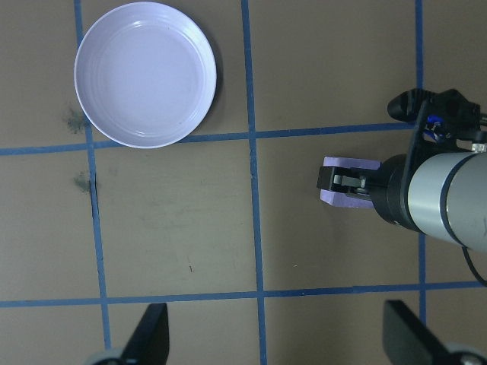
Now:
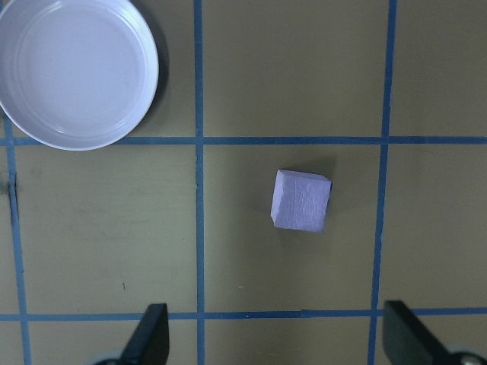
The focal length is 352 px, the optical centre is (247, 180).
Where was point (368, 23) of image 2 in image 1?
[398, 21]
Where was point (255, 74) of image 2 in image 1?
[299, 73]
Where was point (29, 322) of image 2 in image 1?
[108, 305]
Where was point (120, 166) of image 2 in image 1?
[184, 161]
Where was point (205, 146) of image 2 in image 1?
[257, 140]
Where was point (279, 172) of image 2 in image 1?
[326, 158]
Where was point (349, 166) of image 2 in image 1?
[389, 150]
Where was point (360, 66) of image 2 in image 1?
[393, 59]
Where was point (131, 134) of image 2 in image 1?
[193, 133]
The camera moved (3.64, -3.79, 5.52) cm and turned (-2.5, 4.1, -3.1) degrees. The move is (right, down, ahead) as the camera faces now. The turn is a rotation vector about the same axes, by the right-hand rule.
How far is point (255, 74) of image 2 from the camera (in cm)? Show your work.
Match in image 1: (299, 73)
Lens distortion: small
Corrected for the turn = (299, 73) rotated by (2.5, -4.1, 3.1) degrees = (280, 59)
Shift in x = 280 - 255 = 25 px
Pixels from centre = 280 - 247 = 33 px
Depth = (focal length · move right - pixels from centre · move ahead) / shift = (352 · 3.64 - 33 · 5.52) / 25 = (1281.28 - 182.16) / 25 = 1099.12 / 25 = 44.0 cm
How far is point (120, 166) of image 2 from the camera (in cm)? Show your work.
Match in image 1: (184, 161)
Lens distortion: small
Corrected for the turn = (184, 161) rotated by (2.5, -4.1, 3.1) degrees = (159, 141)
Shift in x = 159 - 120 = 39 px
Pixels from centre = 159 - 247 = -88 px
Depth = (focal length · move right - pixels from centre · move ahead) / shift = (352 · 3.64 - (-88) · 5.52) / 39 = (1281.28 - (-485.76)) / 39 = 1767.04 / 39 = 45.3 cm
